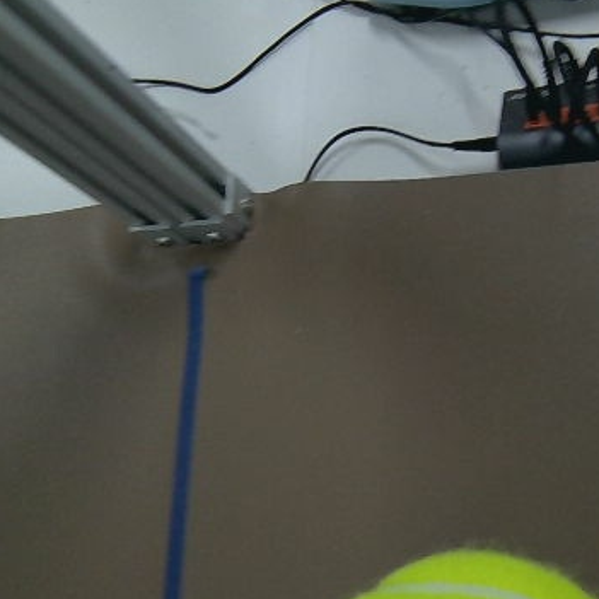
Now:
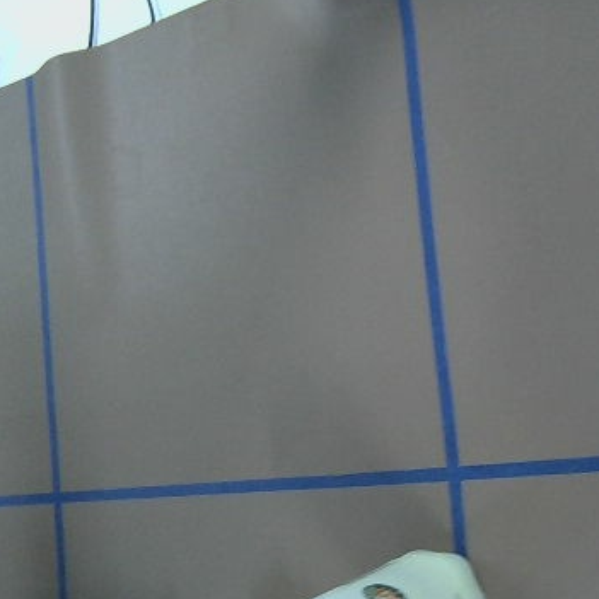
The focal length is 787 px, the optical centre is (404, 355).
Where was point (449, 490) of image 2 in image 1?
out of view
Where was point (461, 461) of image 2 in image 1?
out of view
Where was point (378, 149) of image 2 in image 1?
[121, 466]
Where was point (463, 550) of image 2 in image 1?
out of view
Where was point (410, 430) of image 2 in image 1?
out of view
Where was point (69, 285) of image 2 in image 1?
out of view
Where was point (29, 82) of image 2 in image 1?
out of view
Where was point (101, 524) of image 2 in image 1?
out of view
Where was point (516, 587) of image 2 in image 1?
out of view
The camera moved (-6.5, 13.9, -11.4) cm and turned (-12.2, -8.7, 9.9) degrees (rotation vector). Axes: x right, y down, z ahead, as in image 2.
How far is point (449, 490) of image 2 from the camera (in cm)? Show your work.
Match in image 1: out of view, so can't triangulate
Depth ~ 55.3 cm
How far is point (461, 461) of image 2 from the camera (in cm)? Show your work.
Match in image 1: out of view, so can't triangulate
Depth ~ 54.9 cm
